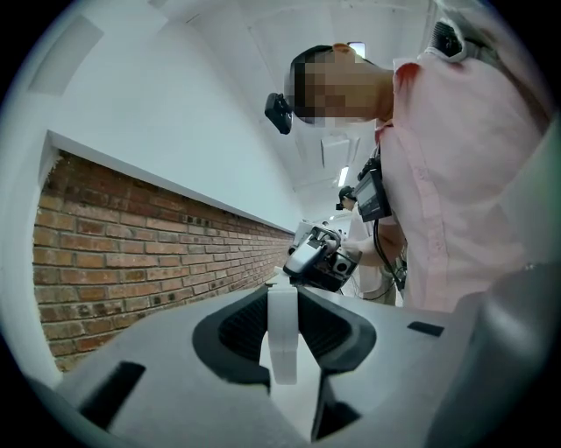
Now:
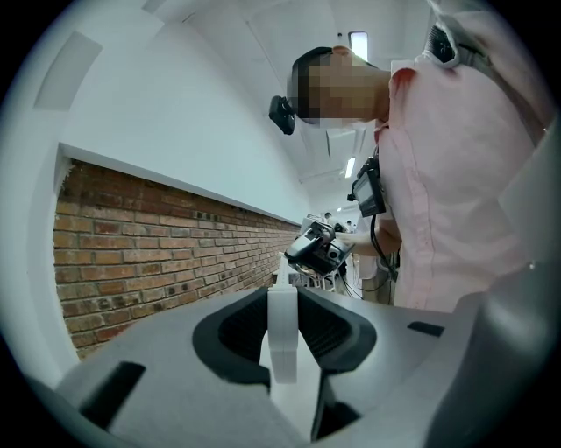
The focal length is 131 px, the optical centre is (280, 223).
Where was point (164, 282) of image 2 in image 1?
[149, 290]
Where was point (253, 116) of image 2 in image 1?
[249, 122]
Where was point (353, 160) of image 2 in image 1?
[346, 169]
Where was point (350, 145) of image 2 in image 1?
[343, 154]
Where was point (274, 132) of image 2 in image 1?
[269, 138]
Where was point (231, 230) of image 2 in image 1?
[223, 237]
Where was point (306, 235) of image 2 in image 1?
[308, 243]
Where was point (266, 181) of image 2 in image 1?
[260, 187]
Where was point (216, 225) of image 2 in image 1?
[206, 231]
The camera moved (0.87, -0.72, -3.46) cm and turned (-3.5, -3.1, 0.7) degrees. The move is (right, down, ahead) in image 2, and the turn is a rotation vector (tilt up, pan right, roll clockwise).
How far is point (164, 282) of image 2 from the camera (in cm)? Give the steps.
Match in image 1: (149, 290)
Lens distortion: too large to triangulate
Estimated depth: about 46.8 cm
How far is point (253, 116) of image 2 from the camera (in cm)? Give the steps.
Match in image 1: (249, 122)
Lens distortion: too large to triangulate
Estimated depth: about 140.6 cm
